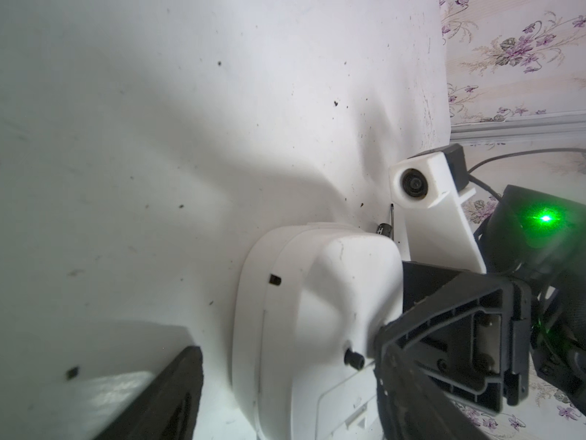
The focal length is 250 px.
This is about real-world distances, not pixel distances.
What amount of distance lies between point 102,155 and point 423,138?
43.8cm

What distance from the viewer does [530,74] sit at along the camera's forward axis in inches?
20.79

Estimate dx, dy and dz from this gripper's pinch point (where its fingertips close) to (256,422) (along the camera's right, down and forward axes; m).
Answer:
(-0.015, 0.026, 0.004)

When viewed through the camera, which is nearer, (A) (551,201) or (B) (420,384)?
(B) (420,384)

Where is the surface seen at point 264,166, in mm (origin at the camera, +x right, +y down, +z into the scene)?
(-13, -23, 113)

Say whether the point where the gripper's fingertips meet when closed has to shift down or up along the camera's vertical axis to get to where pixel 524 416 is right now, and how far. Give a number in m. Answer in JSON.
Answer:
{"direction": "down", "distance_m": 0.333}

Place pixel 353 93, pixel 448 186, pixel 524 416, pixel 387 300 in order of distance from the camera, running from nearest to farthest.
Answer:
pixel 387 300
pixel 448 186
pixel 353 93
pixel 524 416

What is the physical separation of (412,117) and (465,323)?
0.277 metres

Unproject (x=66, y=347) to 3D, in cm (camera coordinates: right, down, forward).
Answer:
(-6.1, 3.2, 6.6)

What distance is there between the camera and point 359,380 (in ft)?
0.392

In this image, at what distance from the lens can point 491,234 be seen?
0.671 ft

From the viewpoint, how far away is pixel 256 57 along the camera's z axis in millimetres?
103

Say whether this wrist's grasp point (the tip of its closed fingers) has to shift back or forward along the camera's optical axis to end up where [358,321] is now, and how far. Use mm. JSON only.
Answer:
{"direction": "forward", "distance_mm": 20}

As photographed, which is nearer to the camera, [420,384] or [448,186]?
[420,384]

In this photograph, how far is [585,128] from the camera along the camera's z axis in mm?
581

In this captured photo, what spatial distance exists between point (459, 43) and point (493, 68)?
0.355 feet

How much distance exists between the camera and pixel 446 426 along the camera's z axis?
0.058 meters

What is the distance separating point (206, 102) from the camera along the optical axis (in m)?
0.088

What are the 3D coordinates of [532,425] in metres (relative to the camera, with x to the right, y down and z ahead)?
(0.491, 0.395, 0.508)

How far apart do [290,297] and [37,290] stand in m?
0.070

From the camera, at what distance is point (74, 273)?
0.216 feet

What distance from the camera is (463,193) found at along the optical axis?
0.561ft

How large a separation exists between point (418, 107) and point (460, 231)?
10.09 inches

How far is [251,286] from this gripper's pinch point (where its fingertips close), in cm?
3.1

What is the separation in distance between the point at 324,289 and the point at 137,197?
7.2cm

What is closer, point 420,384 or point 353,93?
point 420,384

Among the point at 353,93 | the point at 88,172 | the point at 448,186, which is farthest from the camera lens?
the point at 353,93
